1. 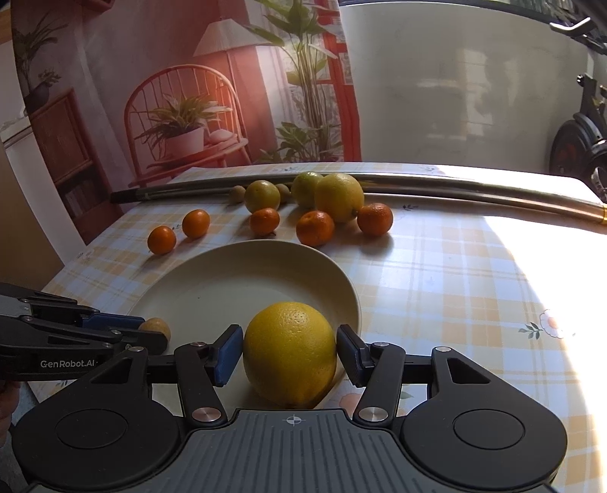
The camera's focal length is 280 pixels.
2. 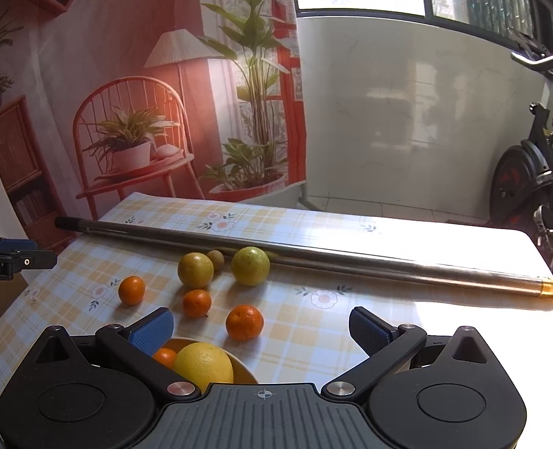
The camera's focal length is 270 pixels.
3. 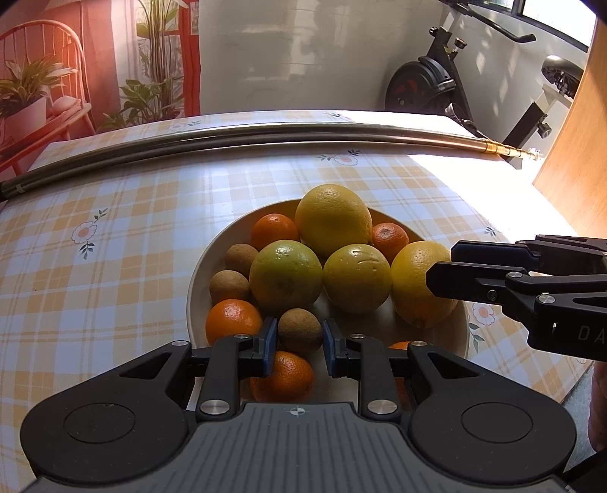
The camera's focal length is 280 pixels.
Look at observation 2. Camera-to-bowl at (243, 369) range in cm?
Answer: 20.9 centimetres
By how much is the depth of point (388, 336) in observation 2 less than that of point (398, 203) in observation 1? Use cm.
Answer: 24.2 centimetres
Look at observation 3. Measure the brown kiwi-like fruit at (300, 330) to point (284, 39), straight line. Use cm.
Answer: 141.5 centimetres
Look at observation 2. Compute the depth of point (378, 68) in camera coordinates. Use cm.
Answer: 104.3 centimetres
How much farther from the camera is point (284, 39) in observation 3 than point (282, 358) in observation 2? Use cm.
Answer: 81.9 centimetres
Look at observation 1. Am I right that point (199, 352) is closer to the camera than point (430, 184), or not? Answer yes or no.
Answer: yes
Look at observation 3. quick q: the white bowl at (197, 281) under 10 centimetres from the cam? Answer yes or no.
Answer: no
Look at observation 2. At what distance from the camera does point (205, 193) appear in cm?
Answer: 104.8 centimetres
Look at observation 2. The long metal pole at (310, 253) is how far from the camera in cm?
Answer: 33.8 centimetres
